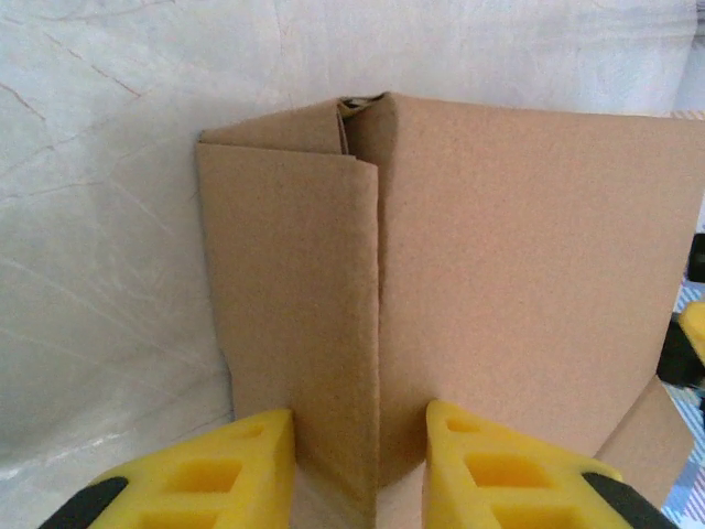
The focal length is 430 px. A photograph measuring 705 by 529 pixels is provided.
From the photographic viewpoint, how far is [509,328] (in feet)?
0.34

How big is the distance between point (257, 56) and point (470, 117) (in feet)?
0.17

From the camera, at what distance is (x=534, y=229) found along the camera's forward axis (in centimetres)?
10.1

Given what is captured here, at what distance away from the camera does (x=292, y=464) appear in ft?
0.29

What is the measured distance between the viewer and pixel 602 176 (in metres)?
0.12

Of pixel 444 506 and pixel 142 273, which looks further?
pixel 142 273

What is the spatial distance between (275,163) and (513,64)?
16.7 centimetres

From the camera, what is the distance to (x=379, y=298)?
69 mm

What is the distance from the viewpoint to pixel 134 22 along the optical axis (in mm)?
77

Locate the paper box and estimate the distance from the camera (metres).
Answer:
(507,254), 0.094 metres

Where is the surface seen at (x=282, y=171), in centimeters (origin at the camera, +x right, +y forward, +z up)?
(-1.1, 7.2, 1.6)

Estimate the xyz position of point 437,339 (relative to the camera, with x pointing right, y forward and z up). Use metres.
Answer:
(0.018, 0.083, -0.014)

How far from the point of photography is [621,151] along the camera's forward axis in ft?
0.43

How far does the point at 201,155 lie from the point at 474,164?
54 millimetres

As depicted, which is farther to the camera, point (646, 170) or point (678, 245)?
point (678, 245)

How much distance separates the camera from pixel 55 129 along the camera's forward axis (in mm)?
72

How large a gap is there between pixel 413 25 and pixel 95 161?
0.10m

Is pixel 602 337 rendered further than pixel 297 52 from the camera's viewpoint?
Yes
